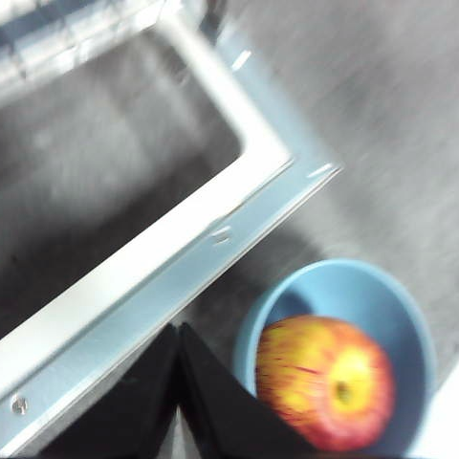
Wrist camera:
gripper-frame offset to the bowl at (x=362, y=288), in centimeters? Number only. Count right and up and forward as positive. 10.9, -5.3, 12.7
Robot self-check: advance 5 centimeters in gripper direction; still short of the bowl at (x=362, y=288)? yes
